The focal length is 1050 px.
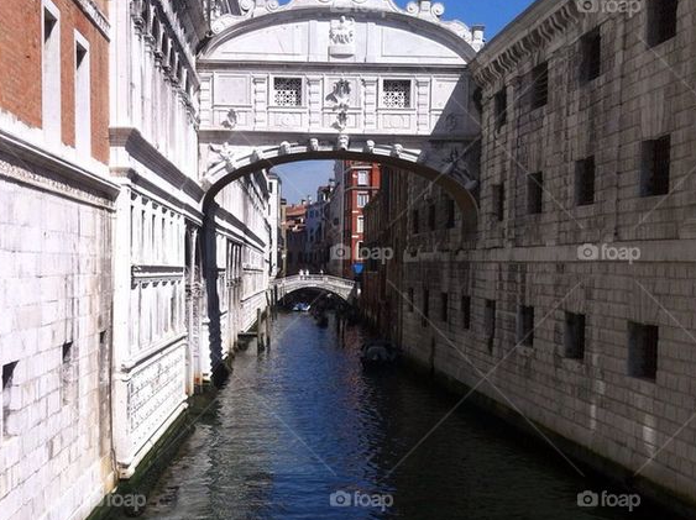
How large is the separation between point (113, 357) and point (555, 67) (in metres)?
9.27

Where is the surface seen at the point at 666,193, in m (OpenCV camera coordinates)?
(3.87, -0.80, 12.84)

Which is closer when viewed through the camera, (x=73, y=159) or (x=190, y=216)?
(x=73, y=159)

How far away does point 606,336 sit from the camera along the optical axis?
47.8ft

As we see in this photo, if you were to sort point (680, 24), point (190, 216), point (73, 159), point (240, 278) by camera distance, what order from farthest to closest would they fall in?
point (240, 278)
point (190, 216)
point (680, 24)
point (73, 159)

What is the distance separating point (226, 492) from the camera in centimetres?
1370

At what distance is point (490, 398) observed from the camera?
68.5 ft

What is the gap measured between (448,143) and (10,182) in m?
15.5

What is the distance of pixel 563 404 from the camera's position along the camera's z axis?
53.3 feet

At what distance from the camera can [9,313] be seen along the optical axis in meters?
7.96

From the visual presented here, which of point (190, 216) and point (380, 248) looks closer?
point (190, 216)

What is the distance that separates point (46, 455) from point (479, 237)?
589 inches

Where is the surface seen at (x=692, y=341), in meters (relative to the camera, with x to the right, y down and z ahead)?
(3.89, 0.92, 11.83)

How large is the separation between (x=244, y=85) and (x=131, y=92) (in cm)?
891

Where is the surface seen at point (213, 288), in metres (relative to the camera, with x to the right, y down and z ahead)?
(-3.53, 0.75, 27.40)

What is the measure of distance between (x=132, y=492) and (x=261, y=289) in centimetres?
4075

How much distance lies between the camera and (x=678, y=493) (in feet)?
39.0

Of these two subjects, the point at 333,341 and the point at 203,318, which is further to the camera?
the point at 333,341

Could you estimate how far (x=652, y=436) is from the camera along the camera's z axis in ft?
41.6

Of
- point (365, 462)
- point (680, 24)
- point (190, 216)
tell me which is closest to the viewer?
point (680, 24)

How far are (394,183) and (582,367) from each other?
21.6m

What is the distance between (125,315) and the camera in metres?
13.0

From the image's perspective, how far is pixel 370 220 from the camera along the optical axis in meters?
49.6
